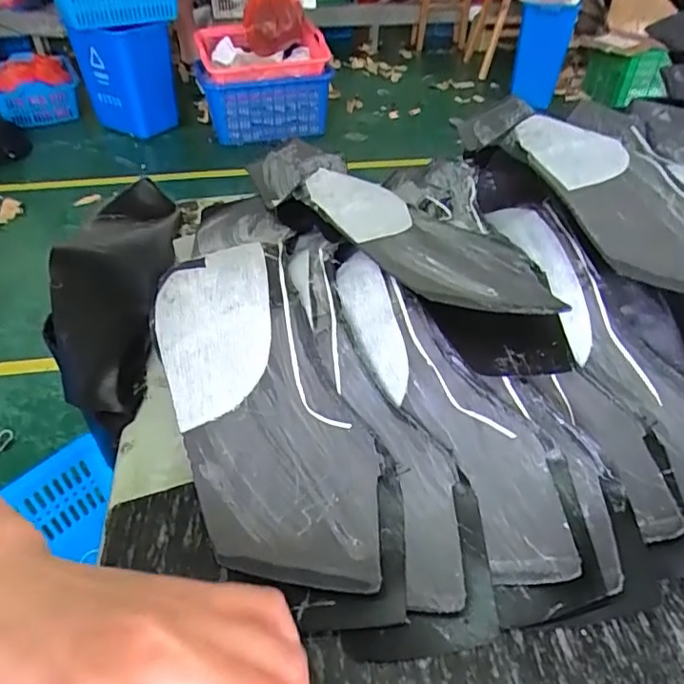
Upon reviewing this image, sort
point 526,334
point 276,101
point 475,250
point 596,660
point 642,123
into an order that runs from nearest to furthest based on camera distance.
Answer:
point 596,660
point 526,334
point 475,250
point 642,123
point 276,101

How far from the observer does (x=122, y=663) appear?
0.152m

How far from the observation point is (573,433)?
24.8cm

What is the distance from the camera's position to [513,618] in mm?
217

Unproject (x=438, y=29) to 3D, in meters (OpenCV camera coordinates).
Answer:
(0.384, -1.242, 2.180)

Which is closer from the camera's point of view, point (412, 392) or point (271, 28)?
point (412, 392)

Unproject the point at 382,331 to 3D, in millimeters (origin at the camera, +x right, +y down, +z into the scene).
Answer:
(20, -5, 273)

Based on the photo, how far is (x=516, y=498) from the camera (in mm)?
239

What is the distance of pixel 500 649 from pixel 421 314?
0.474 ft

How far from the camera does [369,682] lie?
0.673ft

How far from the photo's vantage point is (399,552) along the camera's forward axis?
23.2 cm

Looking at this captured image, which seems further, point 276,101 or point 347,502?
point 276,101

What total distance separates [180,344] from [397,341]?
0.107 metres

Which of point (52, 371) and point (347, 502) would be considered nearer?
point (347, 502)

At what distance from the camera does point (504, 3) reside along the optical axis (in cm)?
203.4

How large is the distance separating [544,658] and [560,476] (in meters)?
0.073

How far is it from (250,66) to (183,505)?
1.839 meters

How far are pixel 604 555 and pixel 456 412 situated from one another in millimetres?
82

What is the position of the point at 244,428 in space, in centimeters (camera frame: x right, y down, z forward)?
(-4.5, 4.0, 25.5)

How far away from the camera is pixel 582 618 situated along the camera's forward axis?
215mm

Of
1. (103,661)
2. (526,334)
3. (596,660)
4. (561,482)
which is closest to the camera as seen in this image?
(103,661)

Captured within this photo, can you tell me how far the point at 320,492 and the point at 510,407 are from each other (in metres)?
0.096

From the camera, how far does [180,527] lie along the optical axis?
0.838 ft
